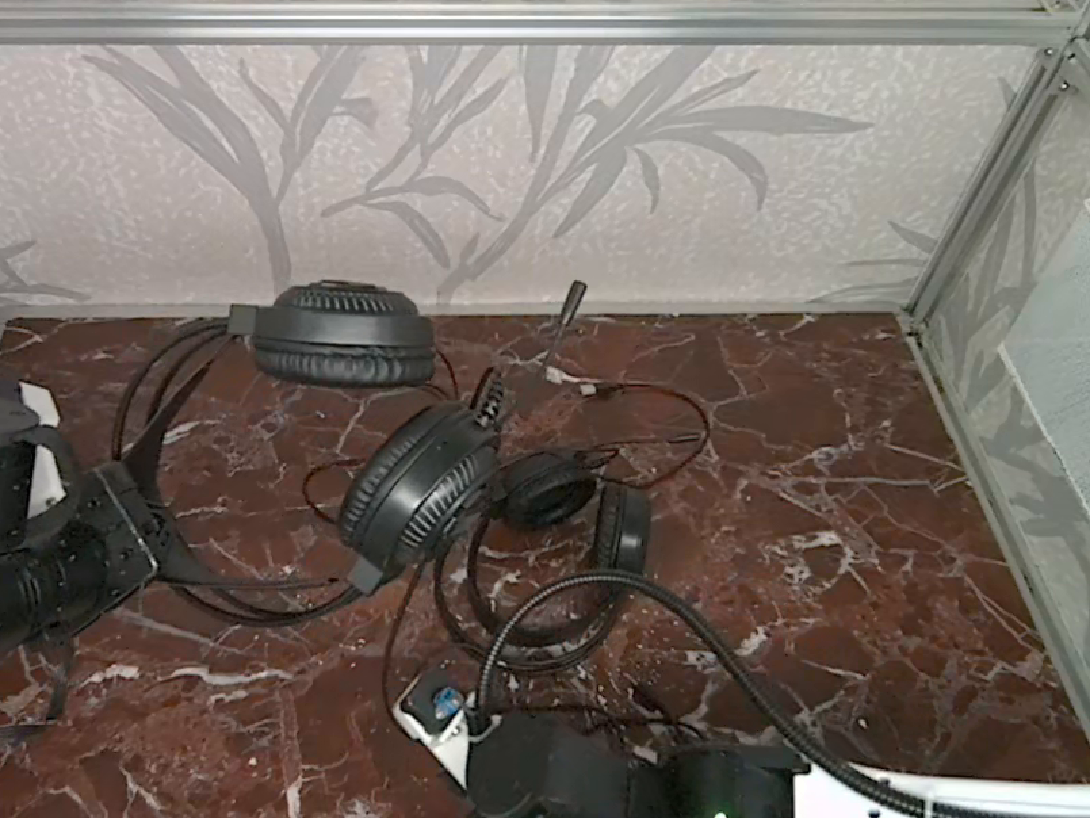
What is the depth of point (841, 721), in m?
0.913
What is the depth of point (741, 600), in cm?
99.1
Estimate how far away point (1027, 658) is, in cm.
95.0
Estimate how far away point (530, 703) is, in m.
0.920
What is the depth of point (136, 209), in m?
1.161
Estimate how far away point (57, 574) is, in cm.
49.3
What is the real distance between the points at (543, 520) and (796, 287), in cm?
50.8
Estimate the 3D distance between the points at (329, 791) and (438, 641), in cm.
17.1
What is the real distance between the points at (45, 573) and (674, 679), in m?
0.646
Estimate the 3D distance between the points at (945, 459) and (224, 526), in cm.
79.5
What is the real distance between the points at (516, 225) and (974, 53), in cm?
50.1
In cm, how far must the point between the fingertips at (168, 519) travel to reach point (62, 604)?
13.6
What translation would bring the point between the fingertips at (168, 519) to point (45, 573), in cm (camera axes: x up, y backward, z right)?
-1.0, 14.2, -2.6
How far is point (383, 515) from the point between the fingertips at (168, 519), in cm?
18.1
